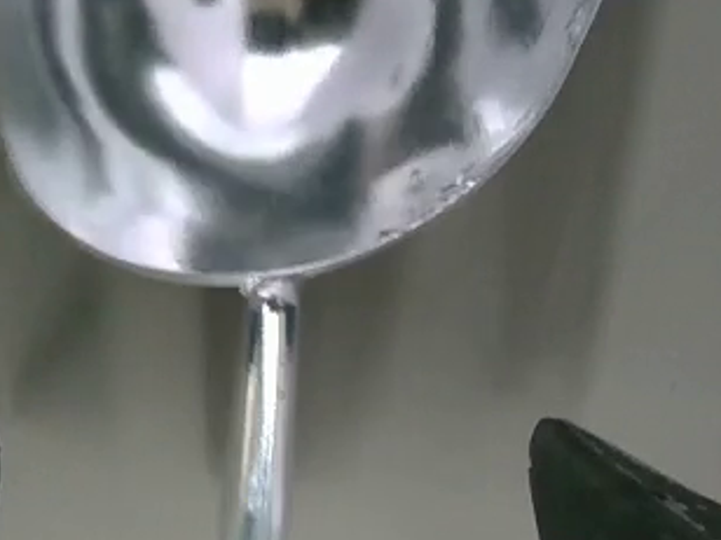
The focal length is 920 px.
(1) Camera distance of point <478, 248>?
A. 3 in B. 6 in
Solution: B.
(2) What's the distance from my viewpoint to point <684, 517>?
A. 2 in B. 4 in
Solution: B.
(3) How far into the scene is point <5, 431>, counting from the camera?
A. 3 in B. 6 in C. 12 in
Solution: B.
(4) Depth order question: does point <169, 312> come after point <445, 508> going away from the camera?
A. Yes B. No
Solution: B.
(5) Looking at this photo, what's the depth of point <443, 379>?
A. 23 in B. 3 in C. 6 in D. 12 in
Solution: C.
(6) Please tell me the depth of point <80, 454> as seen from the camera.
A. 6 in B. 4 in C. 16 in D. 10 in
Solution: A.
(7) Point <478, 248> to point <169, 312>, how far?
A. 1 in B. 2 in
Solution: B.
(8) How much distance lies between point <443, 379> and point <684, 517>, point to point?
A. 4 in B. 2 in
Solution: B.
